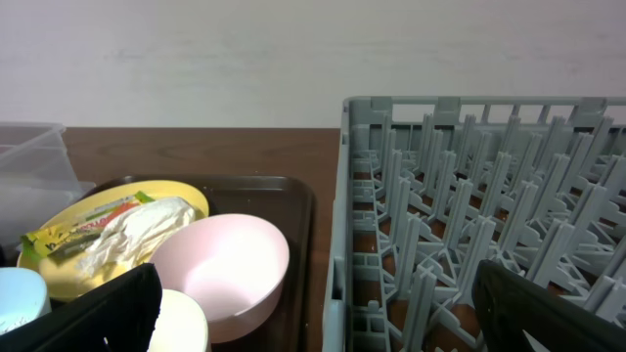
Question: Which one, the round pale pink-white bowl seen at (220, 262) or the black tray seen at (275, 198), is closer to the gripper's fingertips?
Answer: round pale pink-white bowl

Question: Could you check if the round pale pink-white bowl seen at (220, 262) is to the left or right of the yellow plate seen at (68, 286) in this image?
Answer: right

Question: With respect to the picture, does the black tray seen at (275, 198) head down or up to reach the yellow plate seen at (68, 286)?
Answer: down

